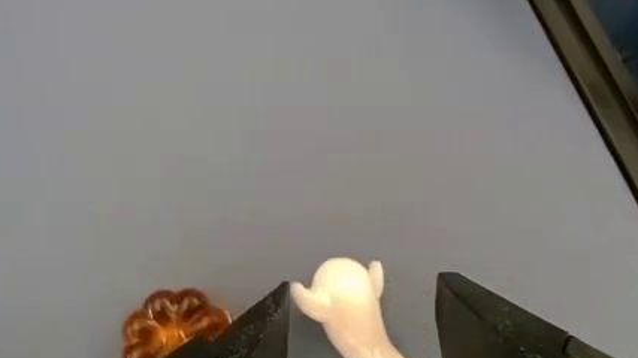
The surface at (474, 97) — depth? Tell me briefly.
The depth at the surface at (474, 97) is 15.2 centimeters.
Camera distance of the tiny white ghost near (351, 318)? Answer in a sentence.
The distance between the lens and the tiny white ghost near (351, 318) is 11.3 centimeters.
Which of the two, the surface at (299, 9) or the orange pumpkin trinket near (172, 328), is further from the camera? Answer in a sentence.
Depth comparison of the surface at (299, 9) and the orange pumpkin trinket near (172, 328): the farther is the surface at (299, 9).
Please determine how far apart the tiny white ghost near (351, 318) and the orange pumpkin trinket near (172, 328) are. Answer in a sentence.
The real-world distance between the tiny white ghost near (351, 318) and the orange pumpkin trinket near (172, 328) is approximately 4.1 centimeters.
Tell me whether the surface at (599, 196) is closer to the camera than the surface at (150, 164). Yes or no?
no
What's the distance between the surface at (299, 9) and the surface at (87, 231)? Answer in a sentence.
The segment joining the surface at (299, 9) and the surface at (87, 231) has a length of 9.0 centimeters.
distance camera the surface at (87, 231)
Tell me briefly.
The depth of the surface at (87, 231) is 11.6 centimeters.
